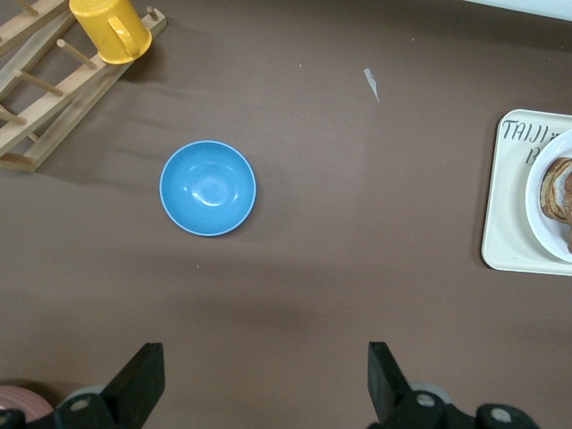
**Question:** How far is the yellow cup from the fingertips, broken down into sideways, up-down and forward-back?
[1] right 202 millimetres, down 274 millimetres, forward 271 millimetres
[2] left 202 millimetres, down 274 millimetres, forward 271 millimetres
[3] left 202 millimetres, up 274 millimetres, forward 271 millimetres
[4] right 202 millimetres, up 274 millimetres, forward 271 millimetres
**Answer:** [3]

**Question:** For a straight-on approach to the blue bowl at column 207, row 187, what lateral and vertical repositioning does the gripper need first?
[1] left 114 millimetres, down 78 millimetres
[2] right 114 millimetres, down 78 millimetres
[3] left 114 millimetres, up 78 millimetres
[4] right 114 millimetres, up 78 millimetres
**Answer:** [3]

**Question:** Would the hand remain short of the blue bowl following a 600 millimetres forward move along its axis?
[1] Yes
[2] No
**Answer:** [2]

